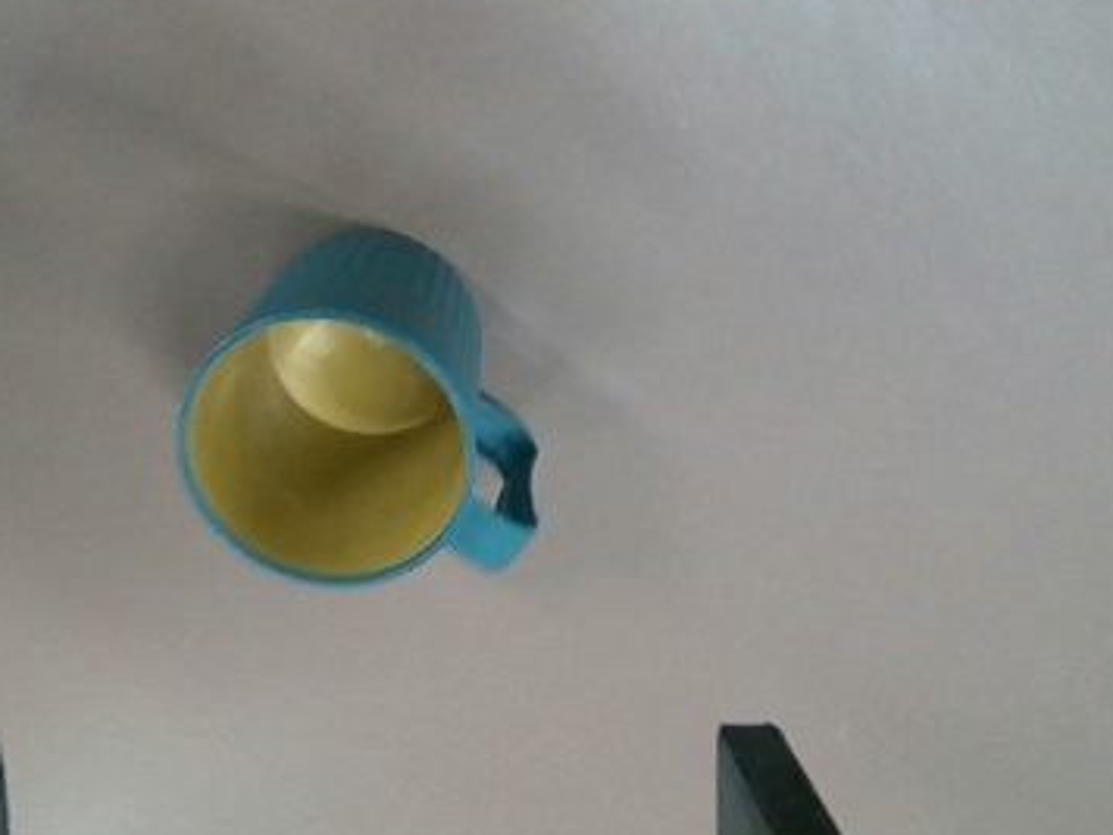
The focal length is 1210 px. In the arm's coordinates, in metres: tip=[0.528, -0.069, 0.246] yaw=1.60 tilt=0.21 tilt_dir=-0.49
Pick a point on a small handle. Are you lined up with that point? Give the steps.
Small handle: pixel (508, 480)
Going straight down, the gripper lands at: (480, 267)
Offset right in the image: about 0.010 m
Offset up in the image: about -0.067 m
Image right, in the arm's axes = (cos(yaw), sin(yaw)) = (cos(1.60), sin(1.60)) = (-0.029, 1.000)
Image up, in the arm's axes = (-sin(yaw), cos(yaw)) = (-1.000, -0.029)
Move = offset right * image right + offset up * image up = 0.010 * (-0.029, 1.000) + (-0.067) * (-1.000, -0.029) = (0.067, 0.012) m
New position = tip + move = (0.528, -0.069) + (0.067, 0.012) = (0.595, -0.057) m
Distance to move = sqrt(0.067^2 + 0.012^2) = 0.068 m
Lined up (within 0.02 m)? 0.068 >= 0.02, so no
